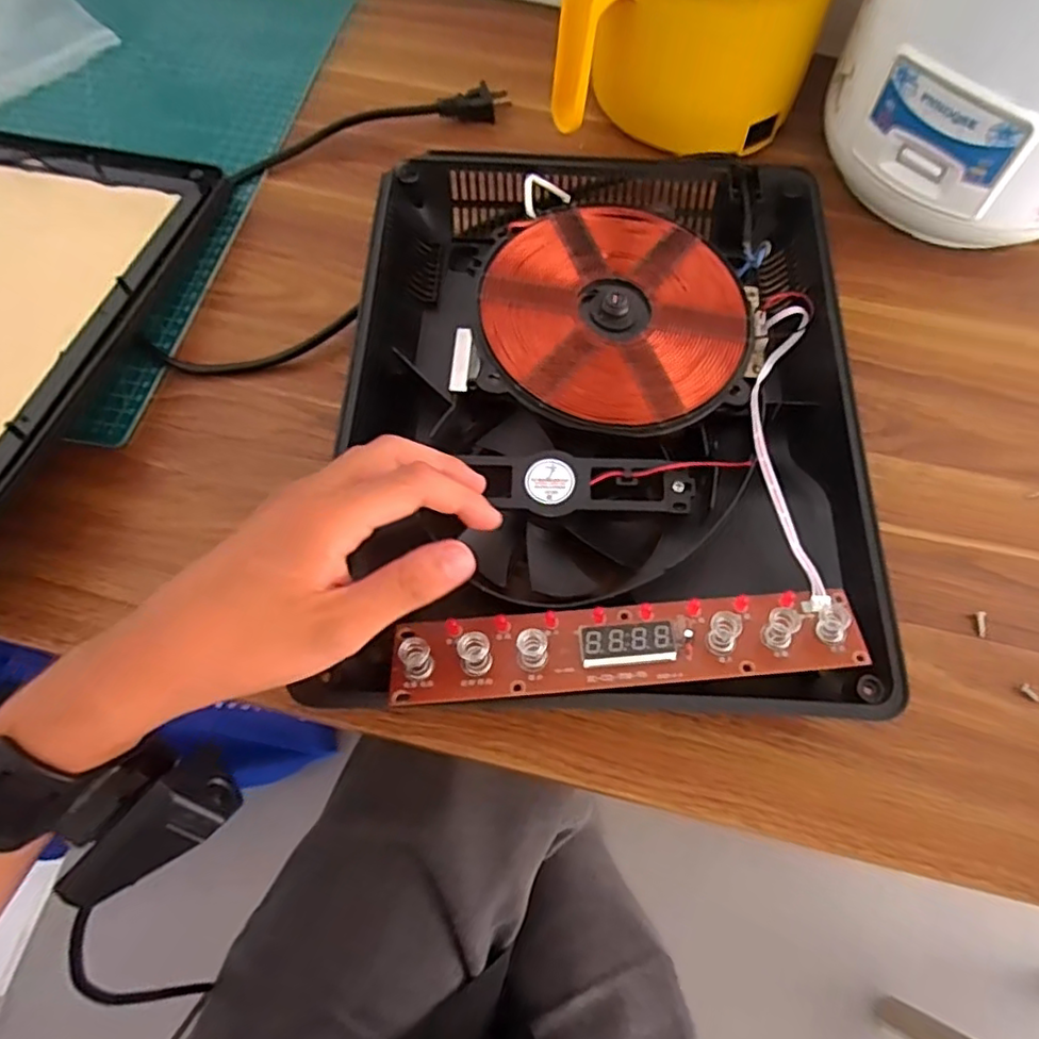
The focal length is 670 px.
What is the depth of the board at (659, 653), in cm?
29.7
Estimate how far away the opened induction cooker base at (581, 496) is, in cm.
38.2
